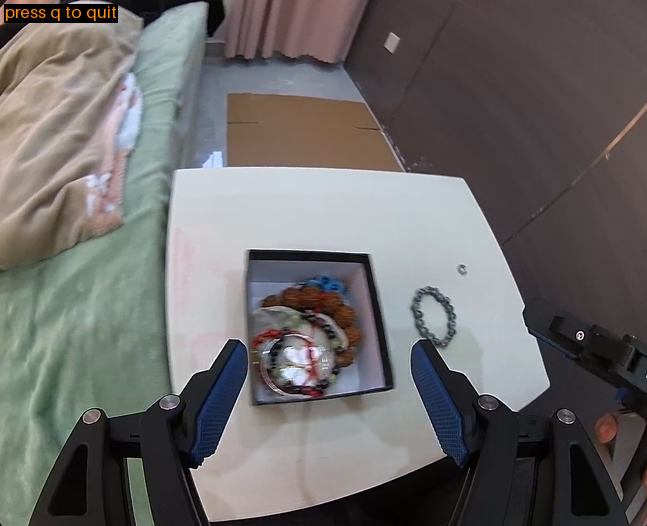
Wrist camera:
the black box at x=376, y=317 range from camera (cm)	22.9
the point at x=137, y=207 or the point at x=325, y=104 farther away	point at x=325, y=104
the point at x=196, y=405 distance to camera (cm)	7.2
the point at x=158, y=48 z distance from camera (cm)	45.8
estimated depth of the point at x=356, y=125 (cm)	120.3
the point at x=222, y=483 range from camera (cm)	17.4
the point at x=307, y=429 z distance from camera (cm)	21.6
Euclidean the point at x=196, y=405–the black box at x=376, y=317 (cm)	17.7
